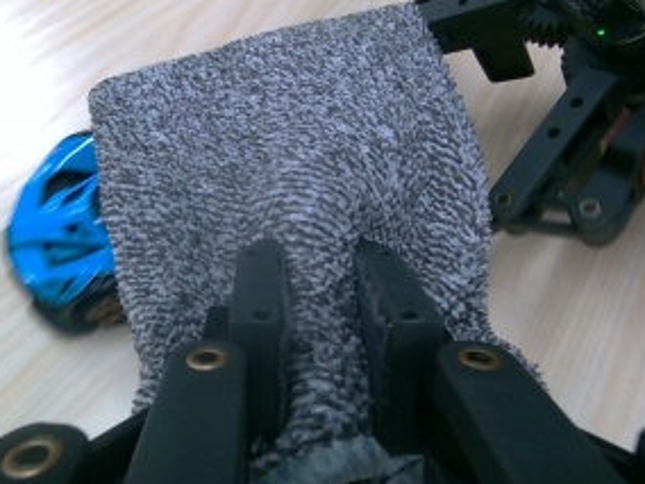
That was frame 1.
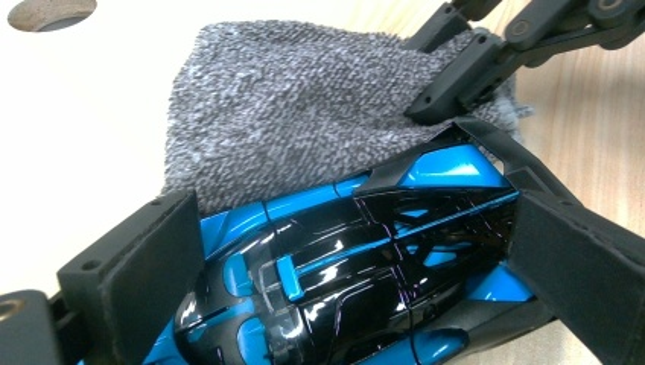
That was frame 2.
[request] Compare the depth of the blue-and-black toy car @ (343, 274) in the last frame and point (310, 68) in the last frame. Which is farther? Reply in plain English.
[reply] Point (310, 68) in the last frame, it's more distant.
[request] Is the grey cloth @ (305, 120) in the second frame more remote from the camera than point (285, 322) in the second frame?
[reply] yep
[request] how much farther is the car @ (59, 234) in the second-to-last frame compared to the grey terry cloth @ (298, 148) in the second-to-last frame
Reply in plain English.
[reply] Just about 1.7 inches.
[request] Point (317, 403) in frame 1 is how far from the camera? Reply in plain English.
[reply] Its depth is about 3.1 inches.
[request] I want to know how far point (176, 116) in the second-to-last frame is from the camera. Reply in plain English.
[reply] Roughly 4.8 inches from the viewpoint.
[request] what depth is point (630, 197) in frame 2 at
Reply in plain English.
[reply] The depth is 5.6 inches.
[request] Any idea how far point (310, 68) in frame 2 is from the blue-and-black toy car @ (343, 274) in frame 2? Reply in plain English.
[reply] They're about 2.9 inches apart.
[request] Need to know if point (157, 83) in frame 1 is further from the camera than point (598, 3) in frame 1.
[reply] nope
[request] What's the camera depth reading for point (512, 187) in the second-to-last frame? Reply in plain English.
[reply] The depth is 6.0 inches.
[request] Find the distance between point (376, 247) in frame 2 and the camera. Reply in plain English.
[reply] 3.4 inches or so.
